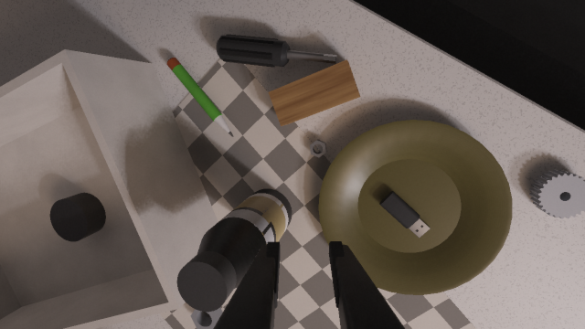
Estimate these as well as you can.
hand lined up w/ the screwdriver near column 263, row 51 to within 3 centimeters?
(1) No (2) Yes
(1)
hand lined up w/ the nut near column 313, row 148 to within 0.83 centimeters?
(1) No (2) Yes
(1)
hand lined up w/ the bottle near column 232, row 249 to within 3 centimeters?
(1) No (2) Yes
(1)
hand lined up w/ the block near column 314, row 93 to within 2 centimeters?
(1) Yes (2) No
(2)
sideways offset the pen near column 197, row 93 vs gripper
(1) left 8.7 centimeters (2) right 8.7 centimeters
(1)
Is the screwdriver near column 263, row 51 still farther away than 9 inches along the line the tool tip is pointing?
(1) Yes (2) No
(2)
